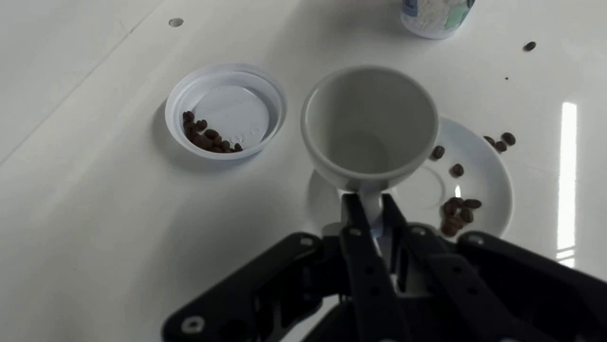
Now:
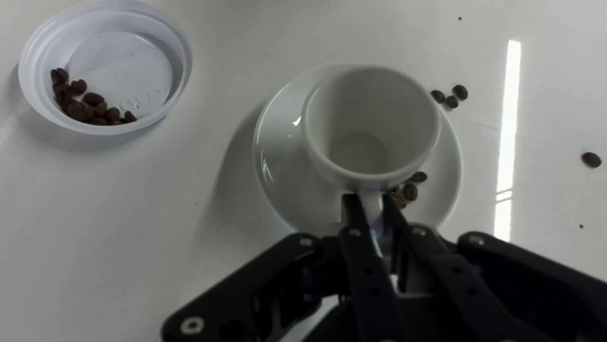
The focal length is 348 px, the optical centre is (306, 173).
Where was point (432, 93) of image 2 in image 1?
[485, 139]
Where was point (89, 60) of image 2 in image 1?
[209, 105]
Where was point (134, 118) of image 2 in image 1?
[241, 148]
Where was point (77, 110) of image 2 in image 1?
[201, 141]
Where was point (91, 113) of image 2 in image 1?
[210, 143]
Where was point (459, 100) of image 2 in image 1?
[507, 145]
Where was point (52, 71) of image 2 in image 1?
[184, 113]
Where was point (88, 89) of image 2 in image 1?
[208, 126]
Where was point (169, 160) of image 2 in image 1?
[264, 182]
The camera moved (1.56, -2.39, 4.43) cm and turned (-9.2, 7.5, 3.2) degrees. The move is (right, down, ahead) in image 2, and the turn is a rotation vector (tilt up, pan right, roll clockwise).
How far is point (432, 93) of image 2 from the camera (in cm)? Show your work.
Same point in image 1: (485, 139)
Lens distortion: small
With the camera's turn undone = (485, 139) rotated by (9.2, -7.5, -3.2) degrees = (431, 76)
Parallax in y = 76 - 93 = -17 px
Pixels from centre = 76 - 173 = -97 px
Depth = (focal length * move down - pixels from centre * move ahead) / parallax = (348 * (-2.39) - (-97) * 4.43) / (-17) = (-831.72 - (-429.71)) / (-17) = -402.01 / (-17) = 23.6 cm
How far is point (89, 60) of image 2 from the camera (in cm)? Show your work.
Same point in image 1: (209, 105)
Lens distortion: small
With the camera's turn undone = (209, 105) rotated by (9.2, -7.5, -3.2) degrees = (146, 47)
Parallax in x = 146 - 89 = 57 px
Pixels from centre = 146 - 306 = -160 px
Depth = (focal length * move right - pixels from centre * move ahead) / parallax = (348 * 1.56 - (-160) * 4.43) / 57 = (542.88 - (-708.8)) / 57 = 1251.68 / 57 = 22.0 cm
